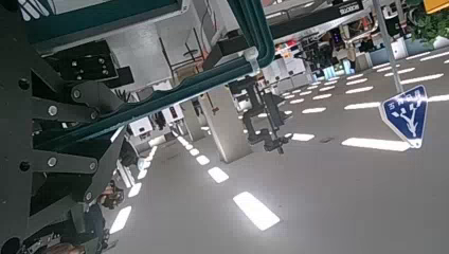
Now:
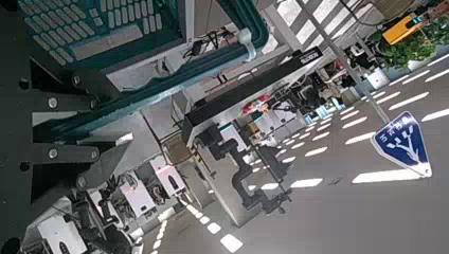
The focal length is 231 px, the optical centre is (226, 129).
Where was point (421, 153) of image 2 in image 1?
[419, 128]
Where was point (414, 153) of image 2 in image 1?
[413, 126]
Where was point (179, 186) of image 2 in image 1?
[178, 116]
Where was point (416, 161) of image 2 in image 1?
[412, 132]
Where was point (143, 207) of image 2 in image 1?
[141, 129]
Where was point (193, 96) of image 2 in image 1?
[226, 25]
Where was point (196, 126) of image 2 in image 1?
[226, 56]
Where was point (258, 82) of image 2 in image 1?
[293, 24]
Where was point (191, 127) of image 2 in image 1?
[220, 56]
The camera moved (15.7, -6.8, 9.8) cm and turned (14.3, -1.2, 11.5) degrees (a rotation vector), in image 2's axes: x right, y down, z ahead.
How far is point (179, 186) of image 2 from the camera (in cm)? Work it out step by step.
Same point in image 1: (178, 116)
Lens distortion: small
With the camera's turn undone = (178, 116) rotated by (-14.3, 1.2, -11.5) degrees = (186, 183)
Disparity in x = 186 - 179 = 7 px, too small to triangulate
Estimated depth ~ 593.6 cm
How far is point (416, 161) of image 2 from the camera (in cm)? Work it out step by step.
Same point in image 1: (412, 132)
Lens distortion: small
With the camera's turn undone = (412, 132) rotated by (-14.3, 1.2, -11.5) degrees = (425, 152)
Disparity in x = 425 - 416 = 9 px, too small to triangulate
Estimated depth ~ 174.3 cm
